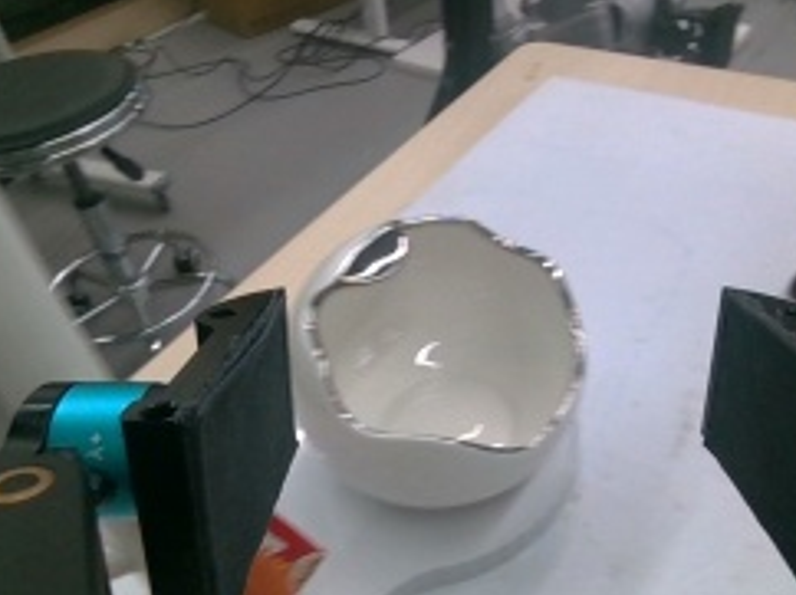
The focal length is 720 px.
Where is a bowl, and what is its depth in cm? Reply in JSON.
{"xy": [439, 373], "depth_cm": 37.1}
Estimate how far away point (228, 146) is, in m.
1.889
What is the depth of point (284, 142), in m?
1.880
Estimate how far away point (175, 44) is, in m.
2.415
